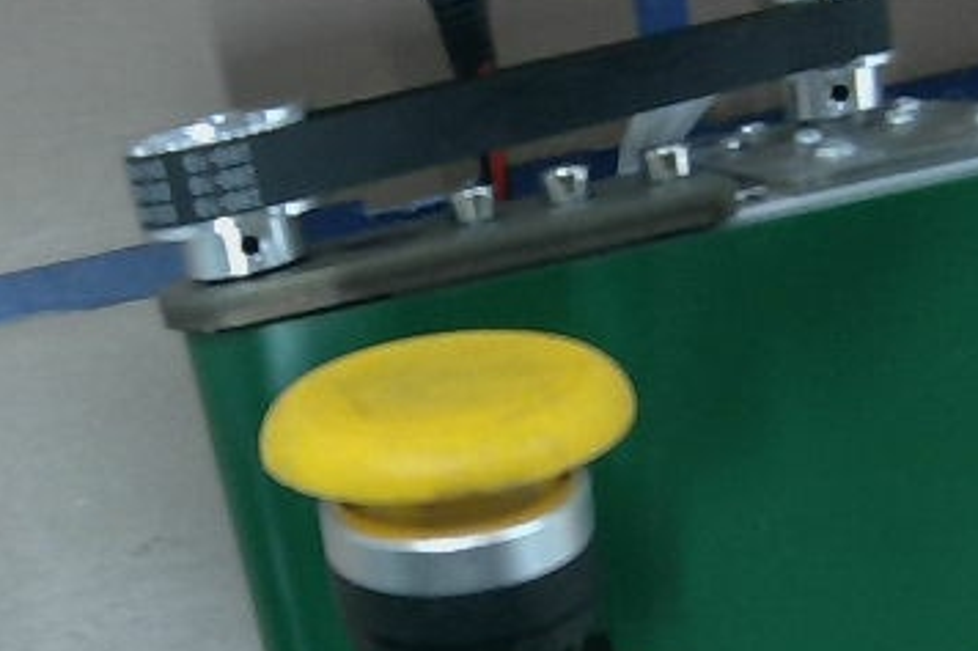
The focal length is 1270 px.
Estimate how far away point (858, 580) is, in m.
0.20
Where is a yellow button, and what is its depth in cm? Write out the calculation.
Position in the image: (440, 418)
Opposite edges: (263, 447), (629, 387)
Span in pixels = sqrt((629 - 263)^2 + (447 - 387)^2) = 371 px
Physical span ≈ 3.8 cm
Depth = focal length * physical span / span in pixels = 1270 * 3.8 / 371 = 13.0 cm
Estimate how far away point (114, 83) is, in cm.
23.3
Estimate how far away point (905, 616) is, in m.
0.20
